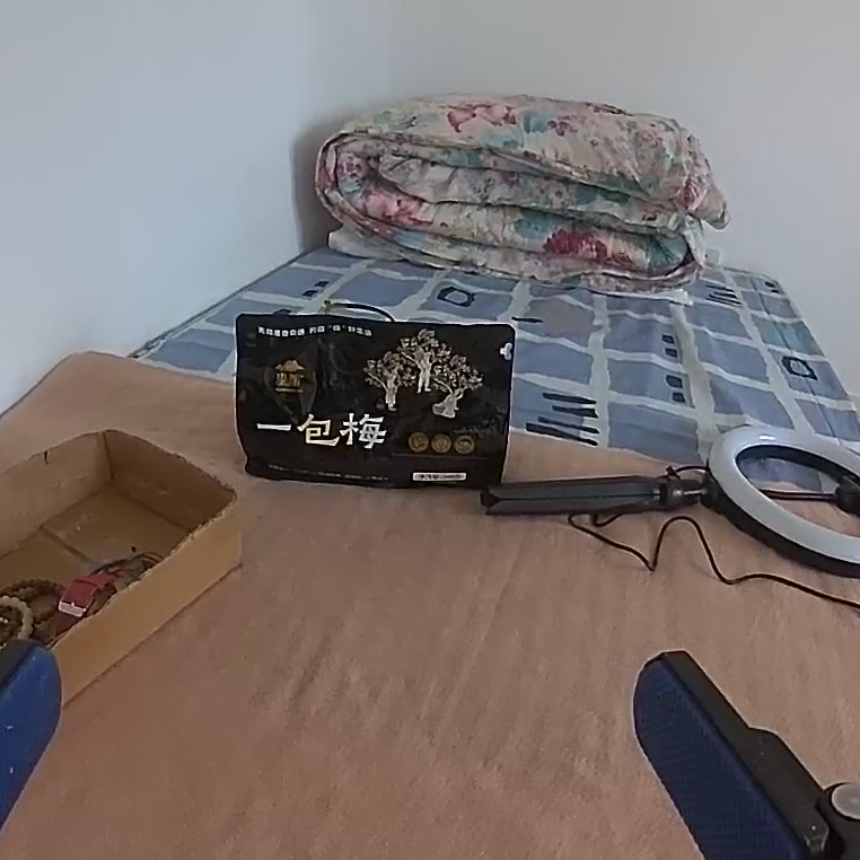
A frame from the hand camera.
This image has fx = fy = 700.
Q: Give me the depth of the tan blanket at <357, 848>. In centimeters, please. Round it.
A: Roughly 32 cm.
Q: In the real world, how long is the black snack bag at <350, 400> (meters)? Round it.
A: Somewhere around 0.23 m.
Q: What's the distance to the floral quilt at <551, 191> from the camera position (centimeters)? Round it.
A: 112 cm.
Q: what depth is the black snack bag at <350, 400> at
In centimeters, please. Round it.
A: I'd estimate 59 cm.
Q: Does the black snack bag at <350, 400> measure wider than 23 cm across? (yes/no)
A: no
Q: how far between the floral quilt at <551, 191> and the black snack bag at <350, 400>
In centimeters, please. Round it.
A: My estimate is 76 cm.
